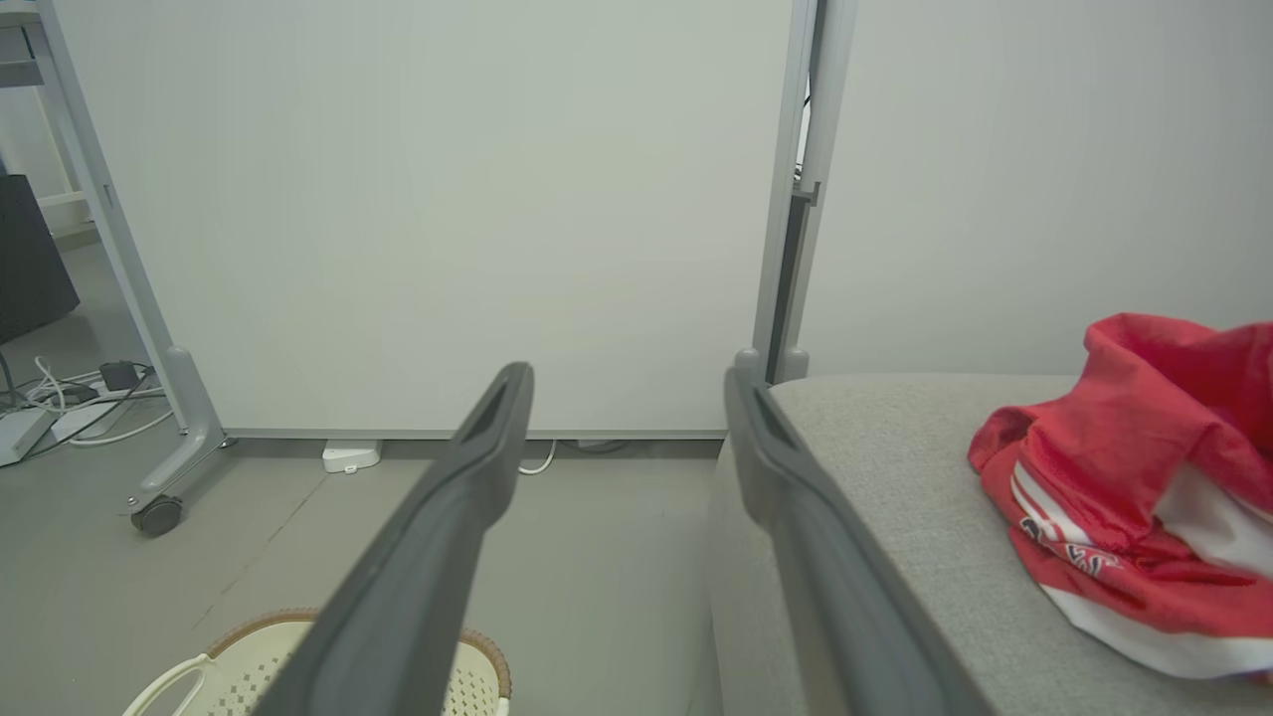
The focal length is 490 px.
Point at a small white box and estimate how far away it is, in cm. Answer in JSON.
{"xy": [351, 455], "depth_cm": 88.1}
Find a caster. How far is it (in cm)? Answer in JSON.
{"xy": [156, 518], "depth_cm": 72.9}
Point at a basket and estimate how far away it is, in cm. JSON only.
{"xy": [241, 662], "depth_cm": 44.2}
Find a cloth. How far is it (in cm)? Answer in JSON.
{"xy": [1125, 468], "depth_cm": 23.5}
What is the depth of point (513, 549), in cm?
72.7
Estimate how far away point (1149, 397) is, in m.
0.238
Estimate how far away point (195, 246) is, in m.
0.717
